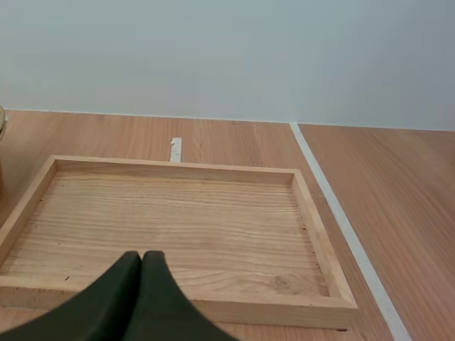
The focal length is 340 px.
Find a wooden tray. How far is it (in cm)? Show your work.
Position in the image: (240, 232)
Opposite edges: (0, 230), (333, 250)
Size in pixels = √((333 - 0)² + (250 - 230)²) = 334 px
Real size ≈ 26.0 cm
Distance = focal length · real size / size in pixels = 340 · 26.0 / 334 = 26.5 cm
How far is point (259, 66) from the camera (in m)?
0.436
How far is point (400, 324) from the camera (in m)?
0.235
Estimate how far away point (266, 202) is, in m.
0.324
